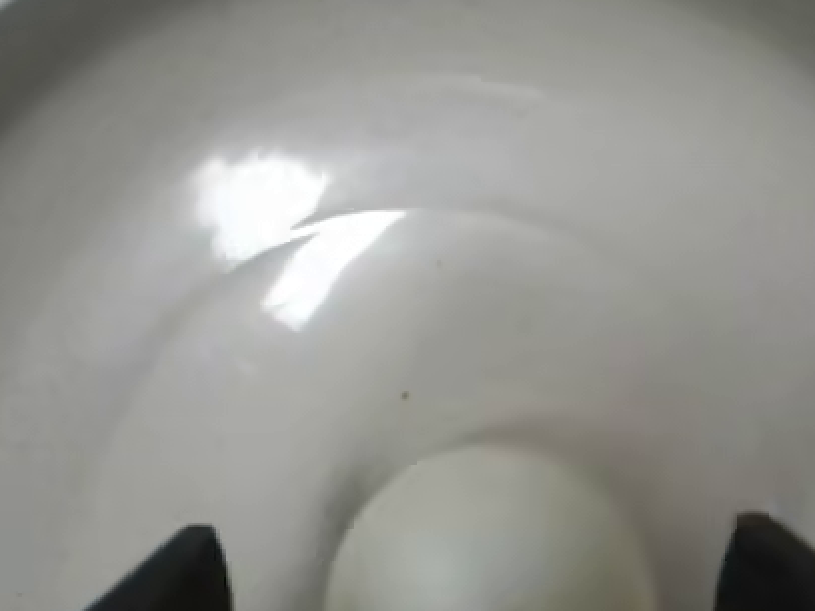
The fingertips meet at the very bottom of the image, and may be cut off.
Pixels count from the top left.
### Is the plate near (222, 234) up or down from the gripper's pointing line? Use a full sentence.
In the gripper frame, the vertical direction toward the plate near (222, 234) is up.

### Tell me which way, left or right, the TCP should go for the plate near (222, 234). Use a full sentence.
Compared with the jaws, the plate near (222, 234) is off to the left.

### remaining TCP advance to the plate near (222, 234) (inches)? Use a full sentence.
Projected onto the approach axis, the distance from the fingertips to the plate near (222, 234) comes to 2.1in.

